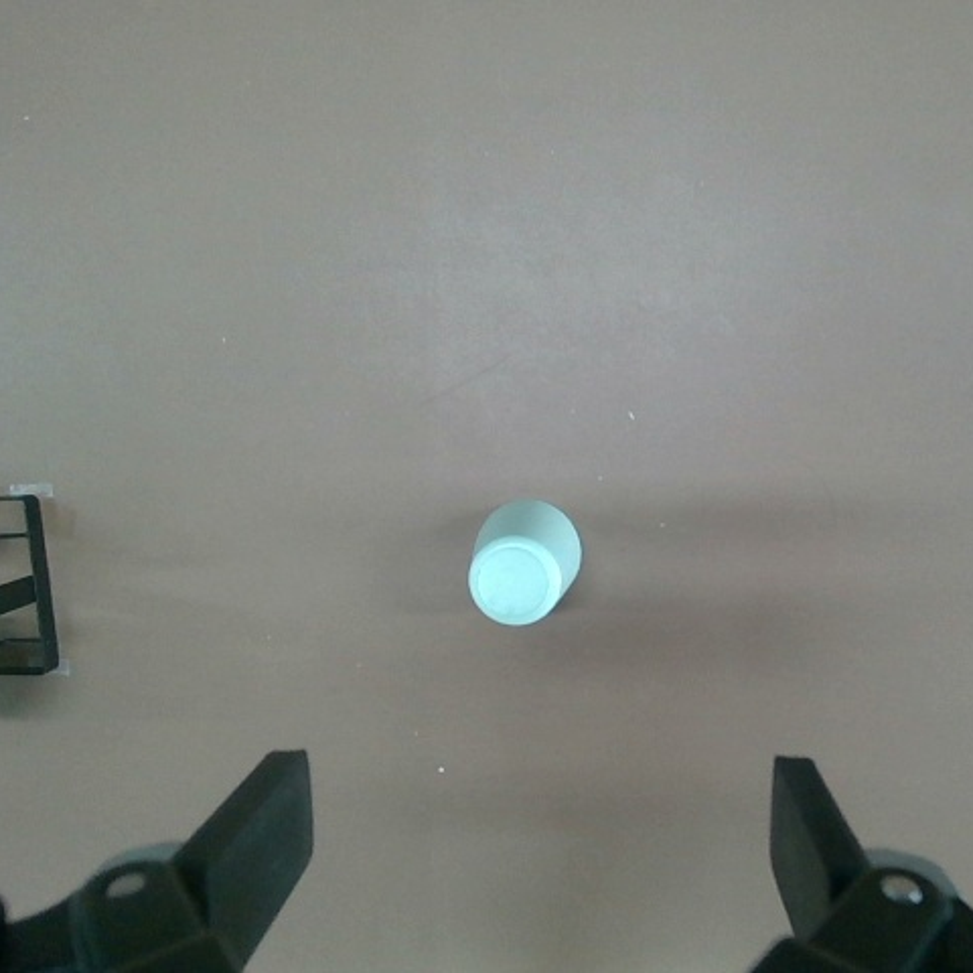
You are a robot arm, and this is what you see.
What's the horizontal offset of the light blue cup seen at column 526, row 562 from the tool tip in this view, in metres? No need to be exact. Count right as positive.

-0.03

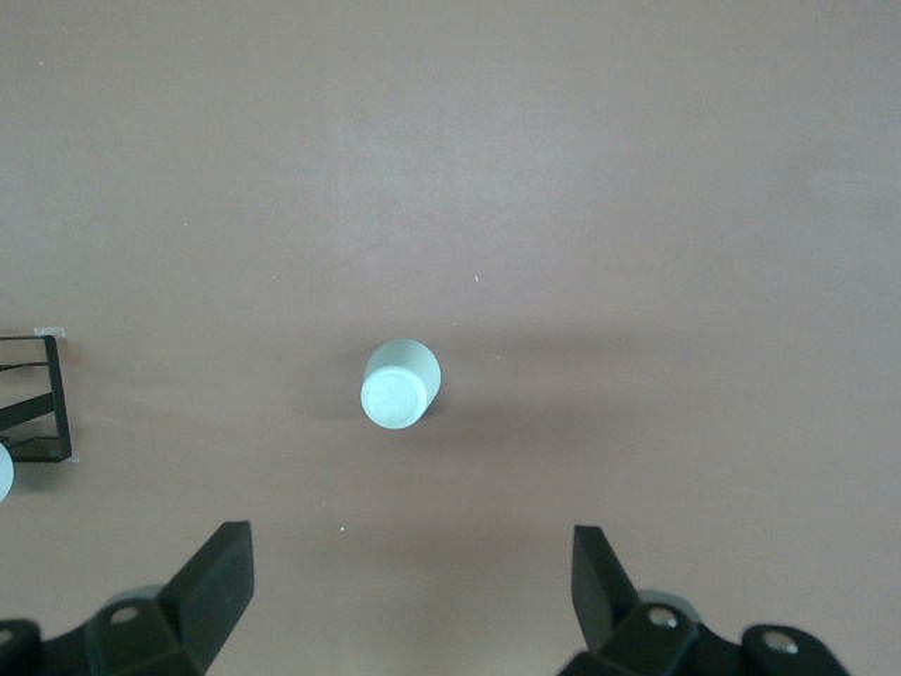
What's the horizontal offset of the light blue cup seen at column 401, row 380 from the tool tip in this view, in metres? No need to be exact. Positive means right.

-0.03

